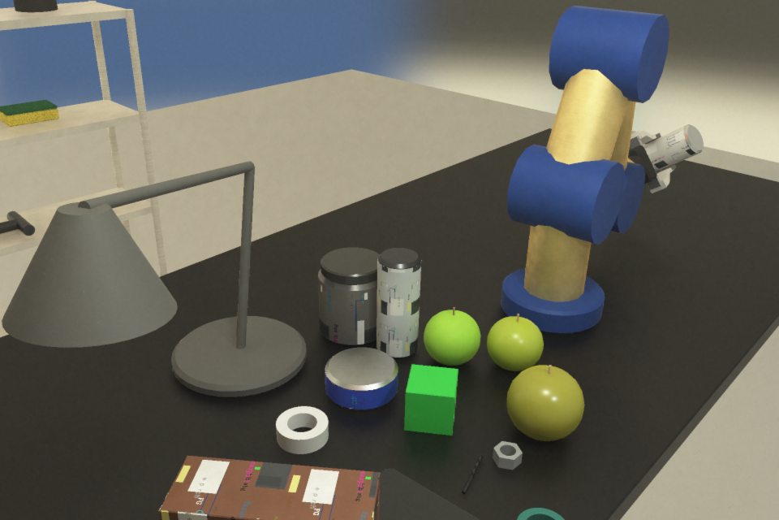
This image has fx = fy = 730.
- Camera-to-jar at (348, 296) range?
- 90.8cm.
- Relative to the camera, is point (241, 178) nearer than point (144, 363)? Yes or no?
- No.
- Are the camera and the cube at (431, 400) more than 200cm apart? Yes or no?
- No.
